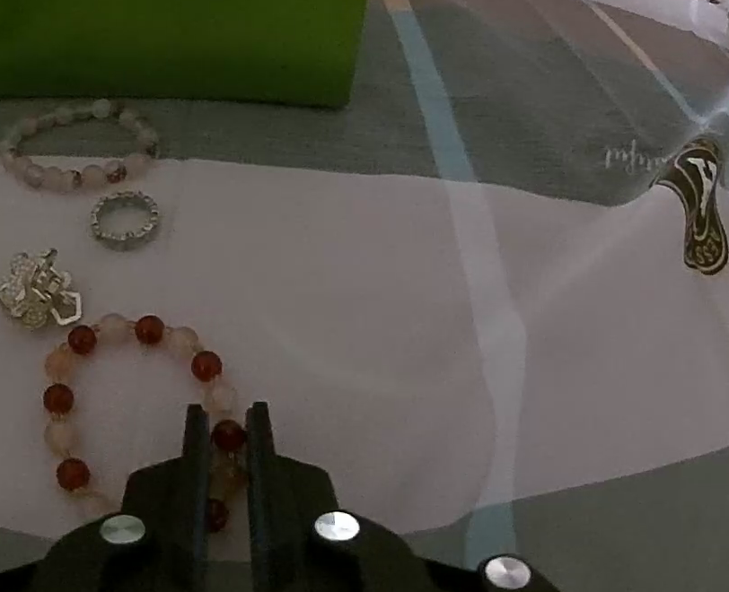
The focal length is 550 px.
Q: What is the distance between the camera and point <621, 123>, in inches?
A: About 10.9 inches.
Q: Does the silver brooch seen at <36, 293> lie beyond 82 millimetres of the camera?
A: Yes.
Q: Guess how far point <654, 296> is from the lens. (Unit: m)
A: About 0.193 metres.
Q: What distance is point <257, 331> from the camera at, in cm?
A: About 14.9 centimetres.
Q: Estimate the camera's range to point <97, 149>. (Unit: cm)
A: About 18.1 centimetres.
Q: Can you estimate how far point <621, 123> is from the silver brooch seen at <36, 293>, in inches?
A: About 11.5 inches.
